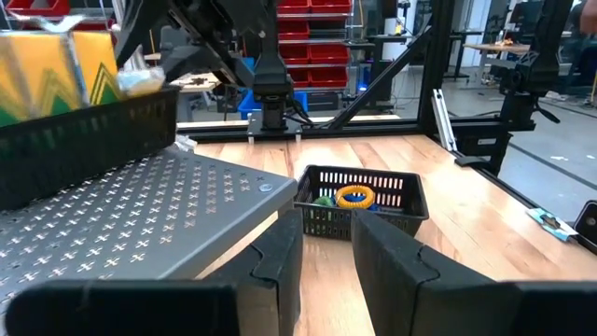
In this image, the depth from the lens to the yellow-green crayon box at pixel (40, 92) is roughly 7.8 inches.
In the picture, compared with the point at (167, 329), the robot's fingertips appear higher.
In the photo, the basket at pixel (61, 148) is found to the left of the gripper.
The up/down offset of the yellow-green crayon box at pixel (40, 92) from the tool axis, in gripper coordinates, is 1.4 inches up.
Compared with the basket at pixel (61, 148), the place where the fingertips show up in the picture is lower.
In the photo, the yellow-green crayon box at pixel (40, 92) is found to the left of the gripper.
